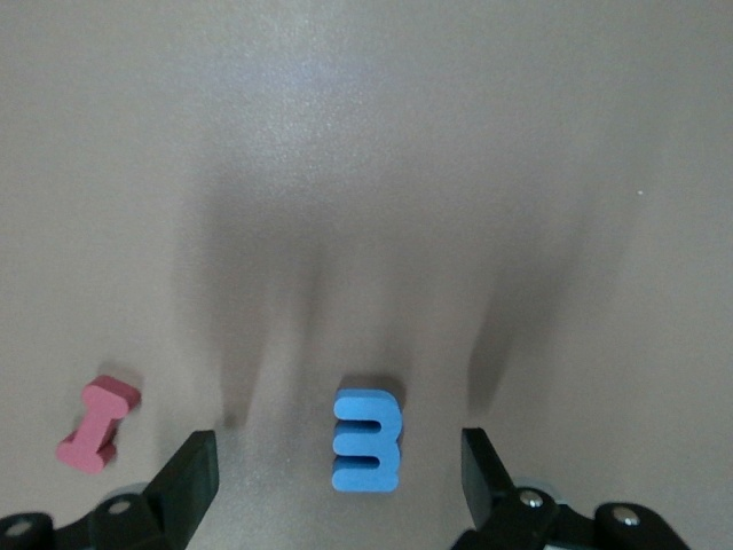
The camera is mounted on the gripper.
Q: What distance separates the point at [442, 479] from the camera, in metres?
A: It's 0.169 metres away.
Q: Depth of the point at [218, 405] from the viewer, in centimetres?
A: 16.1 centimetres, roughly.
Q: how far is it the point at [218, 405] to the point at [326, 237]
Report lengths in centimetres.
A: Close to 7.3 centimetres.
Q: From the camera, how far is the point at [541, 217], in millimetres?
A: That's 154 millimetres.
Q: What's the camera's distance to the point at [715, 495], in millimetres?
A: It's 175 millimetres away.
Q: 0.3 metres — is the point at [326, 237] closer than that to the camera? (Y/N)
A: Y
